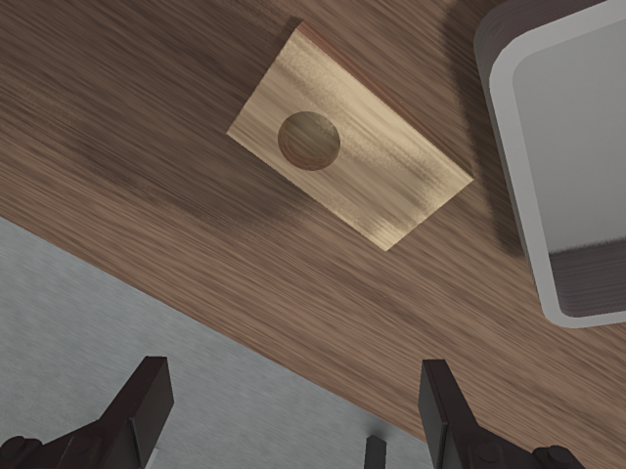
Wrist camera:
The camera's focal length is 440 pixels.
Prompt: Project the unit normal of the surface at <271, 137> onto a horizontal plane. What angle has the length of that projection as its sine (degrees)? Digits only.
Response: 0

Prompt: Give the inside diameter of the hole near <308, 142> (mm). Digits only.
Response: 27

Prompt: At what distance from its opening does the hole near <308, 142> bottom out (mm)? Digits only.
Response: 14

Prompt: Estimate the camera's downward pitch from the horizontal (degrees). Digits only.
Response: 52

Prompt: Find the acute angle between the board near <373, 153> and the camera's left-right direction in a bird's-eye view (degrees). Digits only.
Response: 37

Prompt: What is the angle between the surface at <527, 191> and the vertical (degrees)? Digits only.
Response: 90

